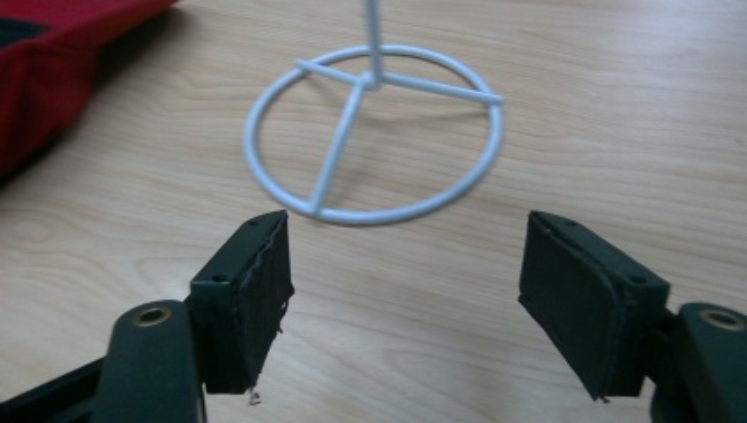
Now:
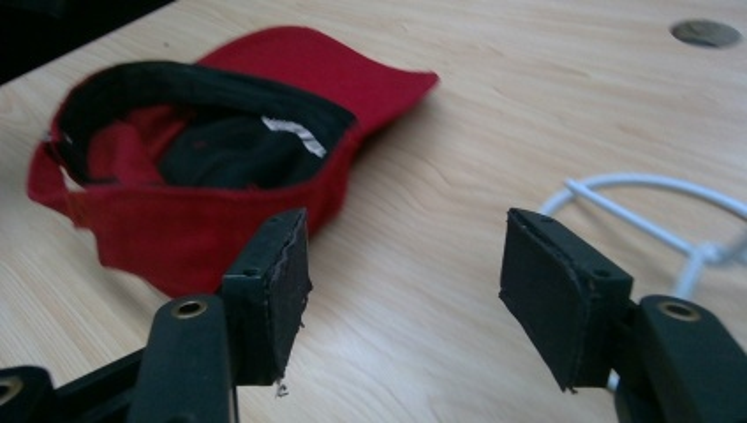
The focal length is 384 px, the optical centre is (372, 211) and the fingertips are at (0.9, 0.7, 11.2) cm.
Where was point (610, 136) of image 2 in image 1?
[349, 23]
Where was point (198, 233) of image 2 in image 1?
out of view
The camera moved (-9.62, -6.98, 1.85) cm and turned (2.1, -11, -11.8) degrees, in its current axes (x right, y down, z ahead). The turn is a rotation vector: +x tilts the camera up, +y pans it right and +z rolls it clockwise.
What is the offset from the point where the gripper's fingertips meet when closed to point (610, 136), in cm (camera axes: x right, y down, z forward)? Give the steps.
Same point in image 1: (349, 23)
Lens distortion: small
Corrected for the turn = (349, 23) rotated by (-2.1, 11, 11.8) degrees = (460, 44)
Shift in x = 460 - 610 = -150 px
Pixels from centre = 460 - 372 = 88 px
Depth = (focal length * move right - pixels from centre * move ahead) / shift = (384 * (-9.62) - 88 * 1.85) / (-150) = (-3694.08 - 162.8) / (-150) = -3856.88 / (-150) = 25.7 cm
Right of the camera = (x - centre x) * depth / focal length = (610 - 372) * 25.7 / 384 = 15.9 cm
Down from the camera = (y - centre y) * depth / focal length = (136 - 211) * 25.7 / 384 = -5.0 cm
From the fingertips = (right, down, depth) - fingertips = (15.9, -5.0, 25.7) - (0.9, 0.7, 11.2) = (15.0, -5.7, 14.5) cm
Between the fingers? no
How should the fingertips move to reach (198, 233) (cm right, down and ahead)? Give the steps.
Same point in image 1: out of view, so can't triangulate
Depth: about 18.0 cm
Right of the camera = (x - centre x) * depth / focal length = (198 - 372) * 18.0 / 384 = -8.2 cm
Down from the camera = (y - centre y) * depth / focal length = (233 - 211) * 18.0 / 384 = 1.0 cm
From the fingertips = (right, down, depth) - fingertips = (-8.2, 1.0, 18.0) - (0.9, 0.7, 11.2) = (-9.1, 0.3, 6.8) cm
Between the fingers? no
